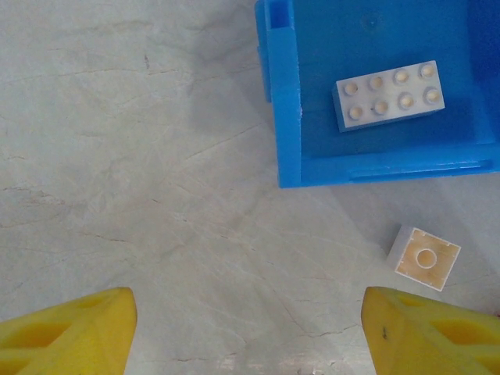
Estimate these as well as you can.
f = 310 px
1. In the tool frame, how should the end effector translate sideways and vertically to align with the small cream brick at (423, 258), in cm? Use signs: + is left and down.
[-11, 5]
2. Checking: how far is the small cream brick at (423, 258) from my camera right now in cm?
20
